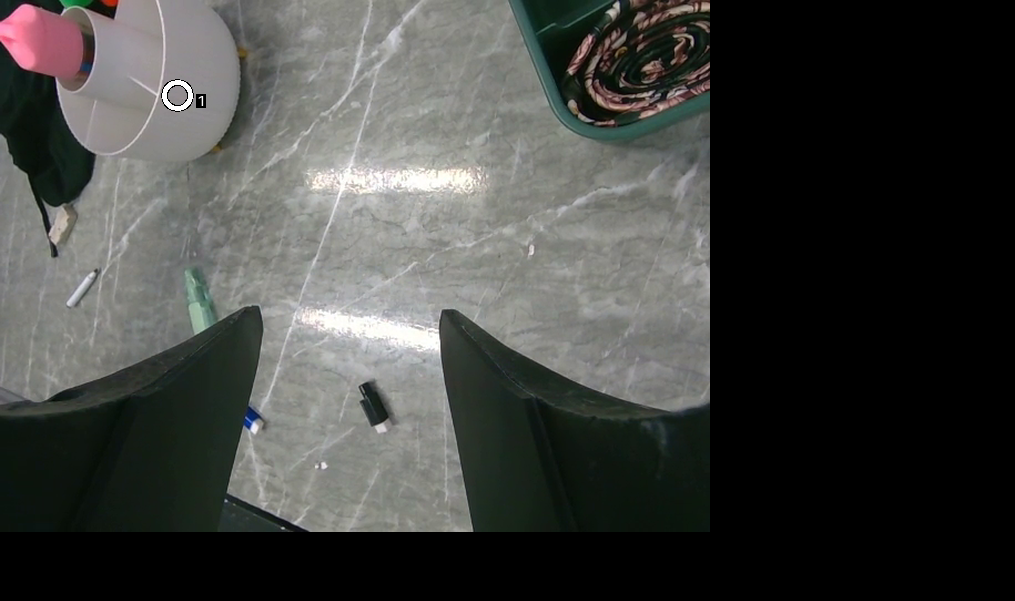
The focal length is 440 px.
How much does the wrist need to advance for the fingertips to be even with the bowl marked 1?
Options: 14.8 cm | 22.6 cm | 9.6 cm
22.6 cm
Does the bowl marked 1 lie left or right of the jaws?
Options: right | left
left
